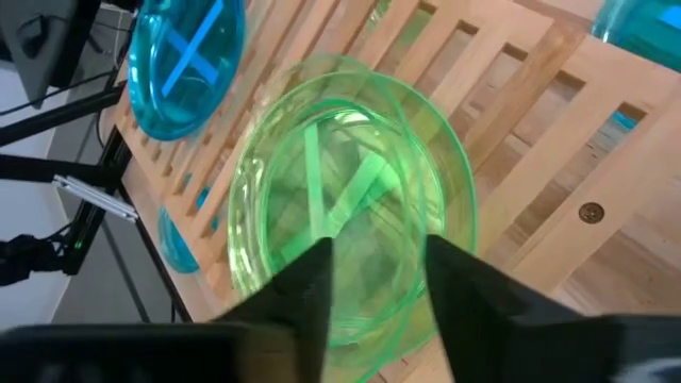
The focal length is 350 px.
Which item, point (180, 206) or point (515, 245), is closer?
point (515, 245)

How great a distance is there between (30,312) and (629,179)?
3668 millimetres

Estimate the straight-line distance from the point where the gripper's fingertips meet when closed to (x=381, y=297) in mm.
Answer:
67

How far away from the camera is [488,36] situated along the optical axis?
16.3 cm

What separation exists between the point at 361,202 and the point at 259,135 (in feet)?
0.281

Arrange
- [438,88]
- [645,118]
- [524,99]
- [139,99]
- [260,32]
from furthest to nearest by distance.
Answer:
1. [139,99]
2. [260,32]
3. [438,88]
4. [524,99]
5. [645,118]

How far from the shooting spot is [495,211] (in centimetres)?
15.5

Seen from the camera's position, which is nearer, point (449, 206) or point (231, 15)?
point (449, 206)

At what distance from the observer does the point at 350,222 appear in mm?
183

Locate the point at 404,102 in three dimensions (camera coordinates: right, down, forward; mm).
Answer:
(29, -45, 173)

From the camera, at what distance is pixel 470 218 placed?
0.518 ft

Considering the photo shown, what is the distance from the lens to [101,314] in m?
2.344

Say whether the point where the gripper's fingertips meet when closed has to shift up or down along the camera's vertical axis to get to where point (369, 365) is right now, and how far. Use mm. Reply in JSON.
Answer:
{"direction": "down", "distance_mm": 65}

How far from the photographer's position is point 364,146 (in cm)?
18.4

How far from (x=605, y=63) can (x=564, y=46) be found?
18 millimetres

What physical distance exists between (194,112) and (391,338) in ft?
0.754

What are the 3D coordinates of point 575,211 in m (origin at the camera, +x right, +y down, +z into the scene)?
(0.094, 0.008, 0.141)

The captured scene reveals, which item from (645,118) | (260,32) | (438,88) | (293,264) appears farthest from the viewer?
(260,32)

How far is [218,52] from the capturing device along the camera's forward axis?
0.269m

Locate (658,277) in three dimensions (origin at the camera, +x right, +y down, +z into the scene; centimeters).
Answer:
(22.7, 6.2, 25.0)

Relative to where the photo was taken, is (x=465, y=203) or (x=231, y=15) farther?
(x=231, y=15)

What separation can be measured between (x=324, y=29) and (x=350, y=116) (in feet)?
0.239

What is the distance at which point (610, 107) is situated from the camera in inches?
5.37

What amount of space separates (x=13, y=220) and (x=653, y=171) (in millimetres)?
3591

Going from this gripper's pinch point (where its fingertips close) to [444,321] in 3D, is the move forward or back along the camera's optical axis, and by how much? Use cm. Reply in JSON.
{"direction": "back", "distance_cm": 2.2}

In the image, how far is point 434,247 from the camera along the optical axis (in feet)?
0.313

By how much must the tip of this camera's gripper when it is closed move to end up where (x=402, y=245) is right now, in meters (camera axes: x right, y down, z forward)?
(0.016, 0.007, 0.058)
